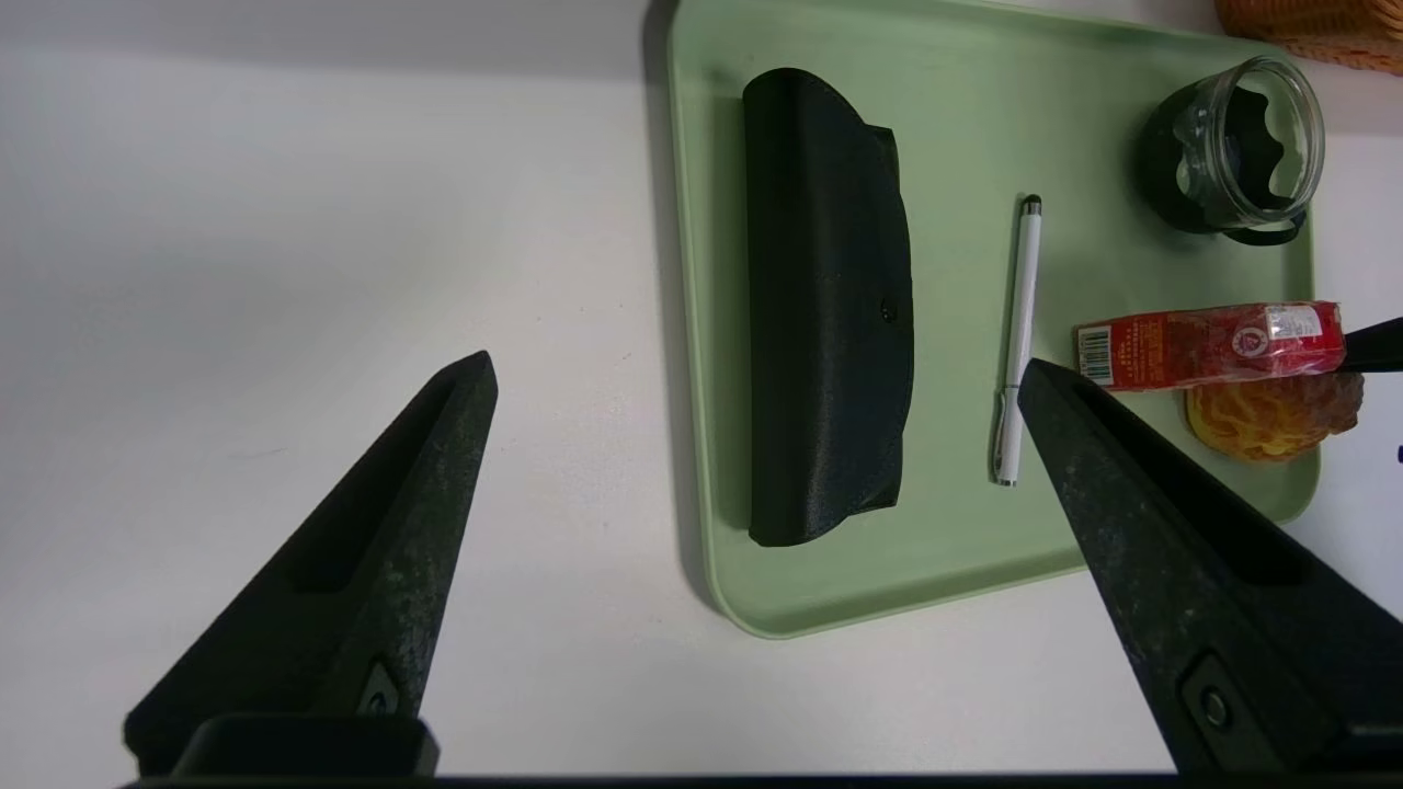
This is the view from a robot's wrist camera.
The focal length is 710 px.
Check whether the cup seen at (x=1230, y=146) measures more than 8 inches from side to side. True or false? False
